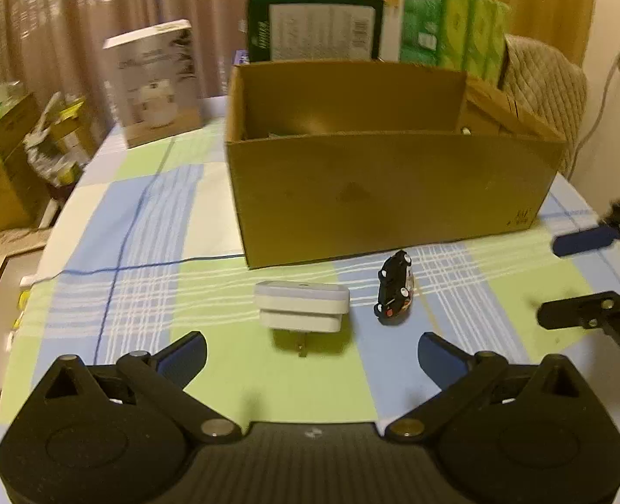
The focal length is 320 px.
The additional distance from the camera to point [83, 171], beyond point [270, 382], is 61 cm.
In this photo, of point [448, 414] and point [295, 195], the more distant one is point [295, 195].
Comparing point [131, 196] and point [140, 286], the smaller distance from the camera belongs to point [140, 286].
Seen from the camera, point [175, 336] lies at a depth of 24 cm.
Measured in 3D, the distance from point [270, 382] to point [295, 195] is 14 cm.
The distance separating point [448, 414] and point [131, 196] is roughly 41 cm.
